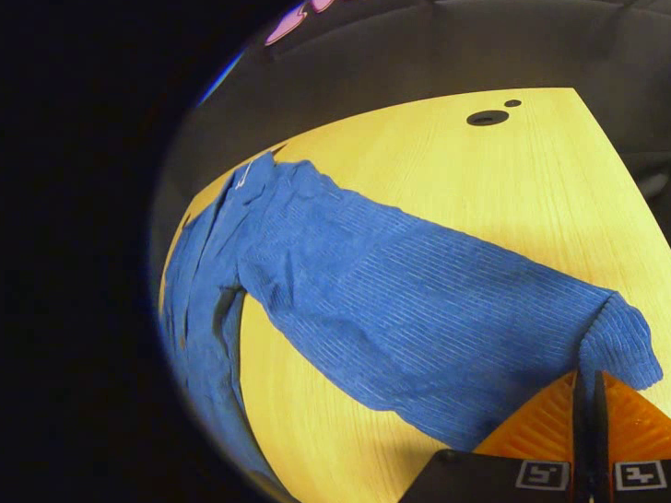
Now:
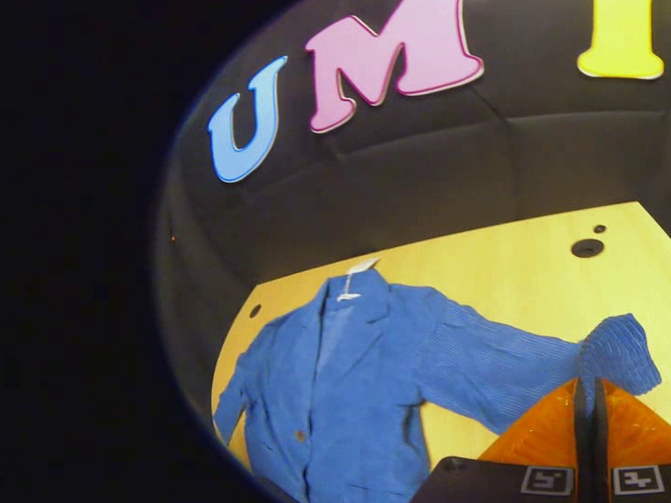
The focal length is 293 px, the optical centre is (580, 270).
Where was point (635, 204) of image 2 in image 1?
[569, 90]
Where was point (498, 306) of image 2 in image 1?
[360, 179]
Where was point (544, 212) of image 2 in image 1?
[461, 93]
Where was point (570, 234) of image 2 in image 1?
[478, 107]
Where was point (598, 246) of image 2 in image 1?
[502, 116]
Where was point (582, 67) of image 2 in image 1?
out of view
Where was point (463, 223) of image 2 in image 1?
[374, 107]
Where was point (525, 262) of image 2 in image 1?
[413, 136]
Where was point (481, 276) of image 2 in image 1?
[363, 153]
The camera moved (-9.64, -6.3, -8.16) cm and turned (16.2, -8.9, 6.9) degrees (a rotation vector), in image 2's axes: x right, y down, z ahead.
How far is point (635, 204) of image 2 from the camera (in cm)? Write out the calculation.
Match in image 1: (569, 90)
Lens distortion: too large to triangulate
Depth ≈ 58.6 cm
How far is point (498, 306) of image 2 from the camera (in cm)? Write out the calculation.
Match in image 1: (360, 179)
Lens distortion: too large to triangulate
Depth ≈ 37.0 cm
